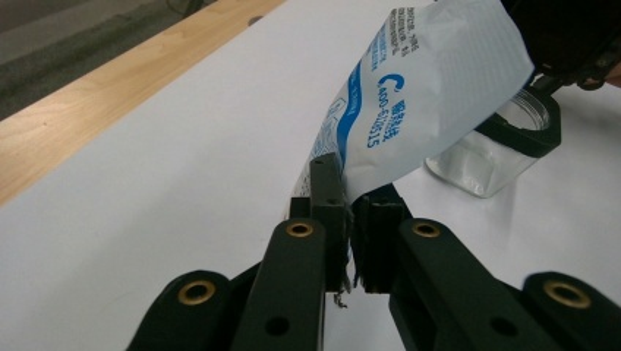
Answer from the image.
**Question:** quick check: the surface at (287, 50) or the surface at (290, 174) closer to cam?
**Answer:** Of the surface at (287, 50) and the surface at (290, 174), the camera is closer to the surface at (290, 174).

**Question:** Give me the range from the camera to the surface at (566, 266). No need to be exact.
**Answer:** The surface at (566, 266) appears at a camera distance of 270 mm.

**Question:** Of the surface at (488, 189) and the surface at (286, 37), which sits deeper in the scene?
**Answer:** Between the surface at (286, 37) and the surface at (488, 189), the one that lies farther from the camera is the surface at (286, 37).

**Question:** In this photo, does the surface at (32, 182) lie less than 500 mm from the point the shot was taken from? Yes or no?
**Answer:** yes

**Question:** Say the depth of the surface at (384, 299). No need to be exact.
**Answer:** The surface at (384, 299) has a depth from the camera of 224 mm.

